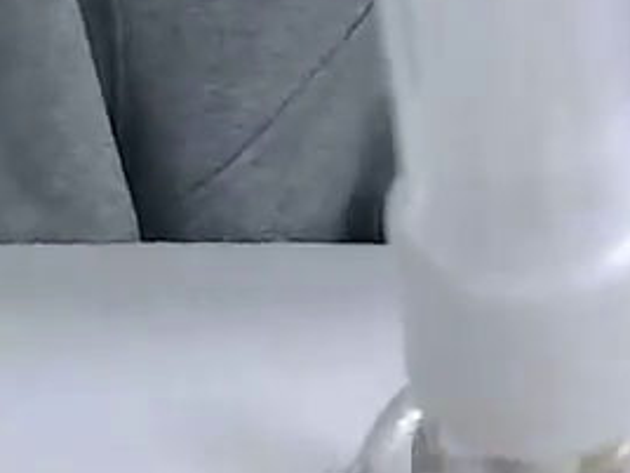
The real-world distance between the grey-draped chair at (88, 24) and the spot at (468, 427) is approximately 0.45 metres.
The direct distance between the spot at (1, 332) and the spot at (191, 69) works out to 0.15 metres.
Along the camera's viewing axis, the spot at (313, 205) is 0.57 metres out.
By my estimate, the grey-draped chair at (88, 24) is 0.52 metres from the camera.
The straight-line distance between the spot at (278, 356) and the spot at (161, 436) is 0.06 metres.
